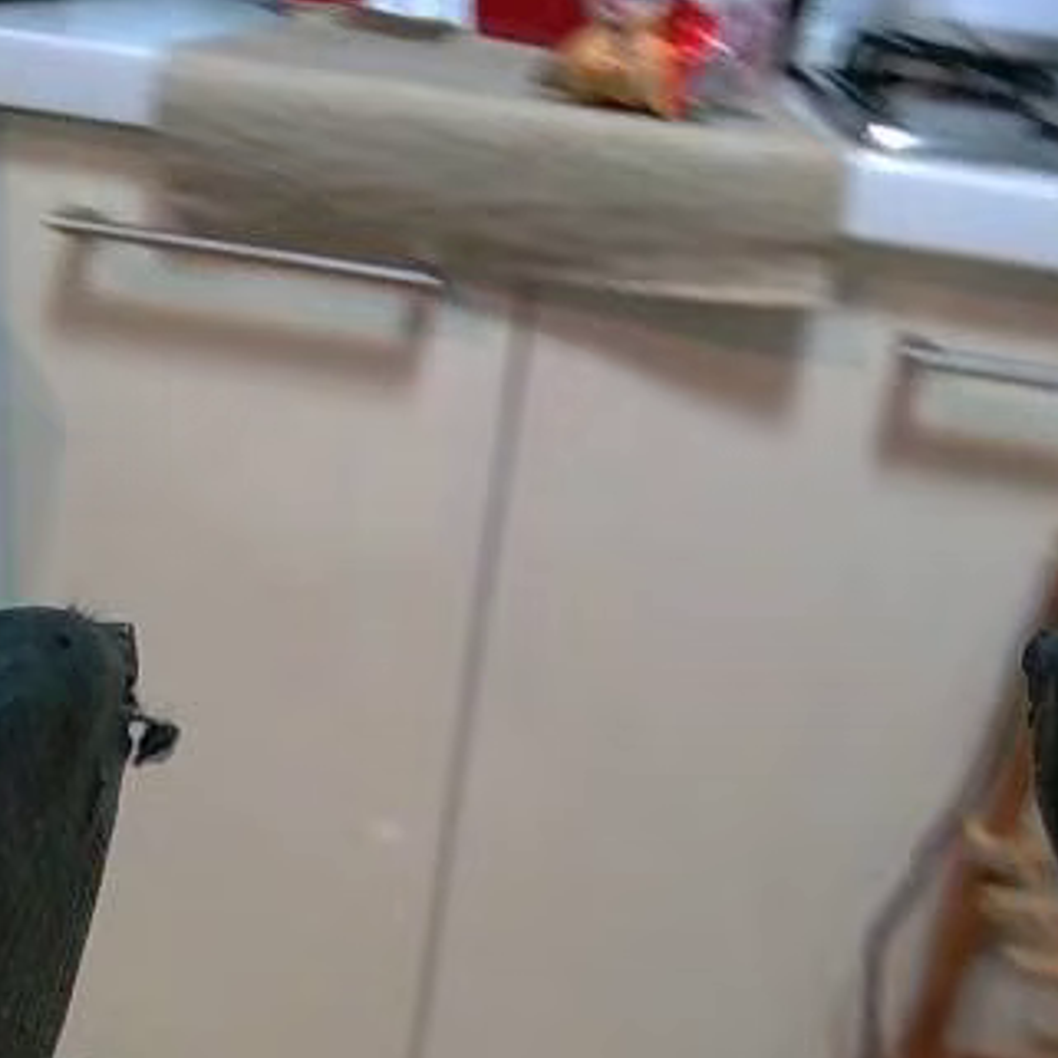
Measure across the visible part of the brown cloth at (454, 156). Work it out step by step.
Physical size ≈ 31.8 cm
Endpoints: (163, 115), (835, 211)
Size in pixels = sqrt((835 - 163)^2 + (211 - 115)^2) = 679 px
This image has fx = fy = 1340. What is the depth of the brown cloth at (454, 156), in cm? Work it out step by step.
Depth = focal length * physical size / size in pixels = 1340 * 31.8 / 679 = 62.8 cm
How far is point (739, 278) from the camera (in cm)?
63.3
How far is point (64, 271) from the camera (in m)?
0.690
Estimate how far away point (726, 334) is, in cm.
66.3
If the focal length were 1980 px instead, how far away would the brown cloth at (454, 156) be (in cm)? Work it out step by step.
Depth = focal length * physical size / size in pixels = 1980 * 31.8 / 679 = 92.7 cm
